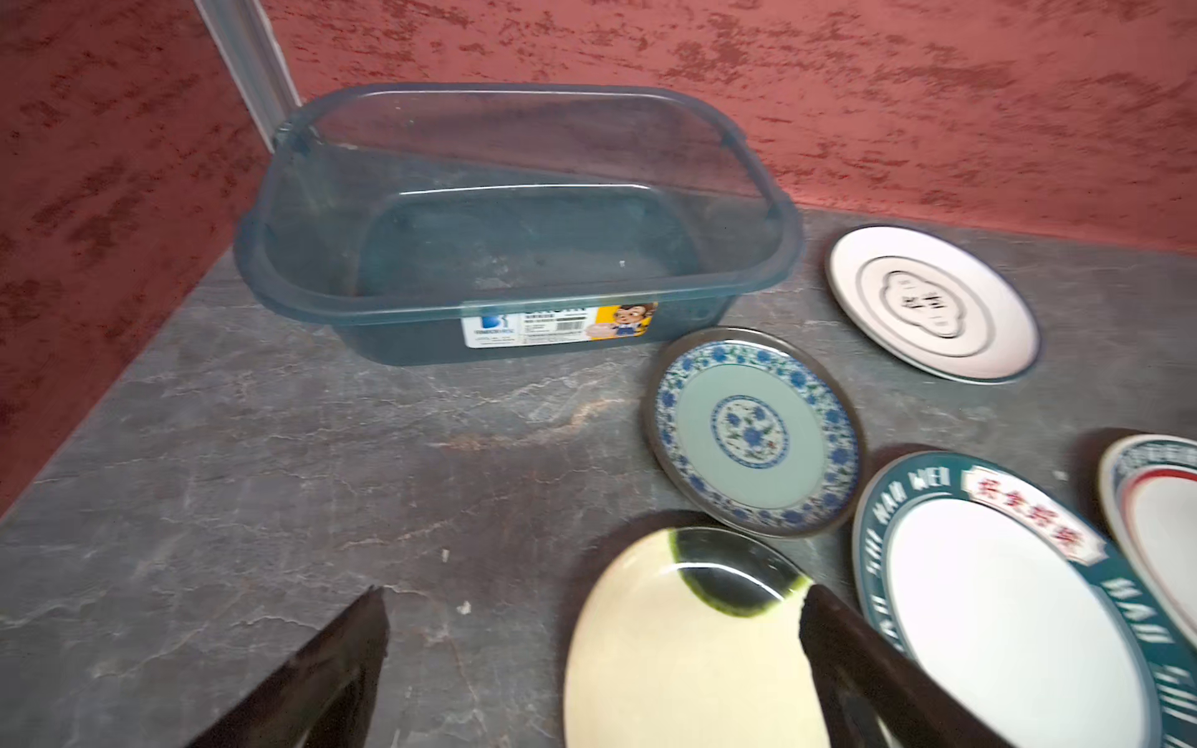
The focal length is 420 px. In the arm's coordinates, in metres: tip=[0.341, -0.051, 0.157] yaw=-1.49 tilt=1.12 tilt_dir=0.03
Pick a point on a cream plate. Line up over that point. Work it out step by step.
Cream plate: pixel (681, 646)
Spot straight below the gripper: (565, 666)
Error right in the image ≈ 0.060 m
Error up in the image ≈ 0.009 m
Image right, in the arm's axes = (cos(yaw), sin(yaw)) = (cos(-1.49), sin(-1.49)) = (0.081, -0.997)
Image up, in the arm's axes = (-sin(yaw), cos(yaw)) = (0.997, 0.081)
Move = error right × image right + error up × image up = 0.060 × (0.081, -0.997) + 0.009 × (0.997, 0.081) = (0.014, -0.059) m
Target = tip + move = (0.341, -0.051) + (0.014, -0.059) = (0.355, -0.110) m
Length of the move = √(0.014² + (-0.059)²) = 0.061 m
Lined up already (within 0.02 m)? 0.061 ≥ 0.02, so no
